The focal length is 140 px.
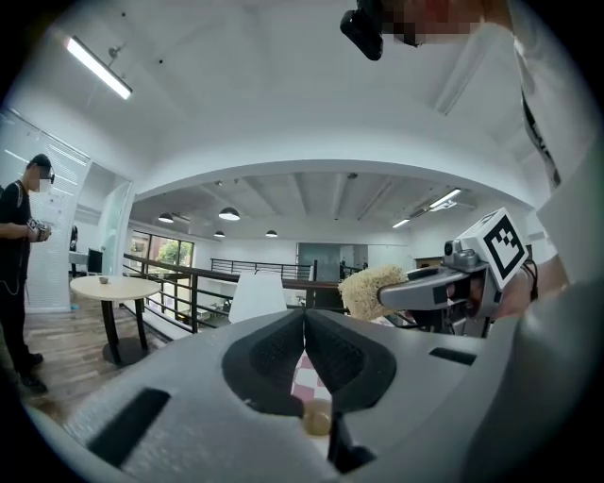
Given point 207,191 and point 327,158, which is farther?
point 207,191

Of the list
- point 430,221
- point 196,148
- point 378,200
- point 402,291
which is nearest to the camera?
point 402,291

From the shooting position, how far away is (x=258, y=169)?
1483 mm

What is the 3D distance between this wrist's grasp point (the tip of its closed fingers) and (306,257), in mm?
7481

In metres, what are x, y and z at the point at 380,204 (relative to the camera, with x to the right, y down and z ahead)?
(3.126, -1.377, 5.121)

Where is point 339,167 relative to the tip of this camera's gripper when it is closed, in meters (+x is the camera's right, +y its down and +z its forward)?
(0.393, -0.819, 1.289)

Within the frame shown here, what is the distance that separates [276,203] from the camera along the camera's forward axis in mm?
6128

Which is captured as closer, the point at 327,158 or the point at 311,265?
the point at 327,158

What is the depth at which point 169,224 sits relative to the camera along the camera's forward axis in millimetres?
4692

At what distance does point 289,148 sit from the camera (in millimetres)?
1372

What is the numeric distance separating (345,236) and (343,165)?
20.281 ft

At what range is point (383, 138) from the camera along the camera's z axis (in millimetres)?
1259

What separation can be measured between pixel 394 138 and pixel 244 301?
2000 mm

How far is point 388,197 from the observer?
15.184ft

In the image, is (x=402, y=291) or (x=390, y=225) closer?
(x=402, y=291)

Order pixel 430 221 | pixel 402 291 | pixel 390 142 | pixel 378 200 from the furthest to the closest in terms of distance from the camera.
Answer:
1. pixel 430 221
2. pixel 378 200
3. pixel 390 142
4. pixel 402 291

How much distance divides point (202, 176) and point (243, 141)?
0.705 m

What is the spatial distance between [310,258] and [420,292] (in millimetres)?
7462

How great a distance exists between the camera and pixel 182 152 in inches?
65.72

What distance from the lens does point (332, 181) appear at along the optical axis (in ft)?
14.504

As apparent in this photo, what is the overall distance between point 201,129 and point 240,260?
697.6cm

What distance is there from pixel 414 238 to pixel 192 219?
10.443 metres

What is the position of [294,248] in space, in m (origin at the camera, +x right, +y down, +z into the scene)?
(-0.352, 0.504, 7.413)

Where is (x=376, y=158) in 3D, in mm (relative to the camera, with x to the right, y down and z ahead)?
(760, -829, 1242)

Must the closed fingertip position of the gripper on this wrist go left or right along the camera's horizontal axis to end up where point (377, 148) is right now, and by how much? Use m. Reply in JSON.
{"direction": "right", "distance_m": 0.789}

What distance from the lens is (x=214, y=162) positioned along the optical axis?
149.7 cm

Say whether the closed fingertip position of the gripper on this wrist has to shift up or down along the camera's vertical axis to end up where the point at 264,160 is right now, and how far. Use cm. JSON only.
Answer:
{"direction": "up", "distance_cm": 89.1}
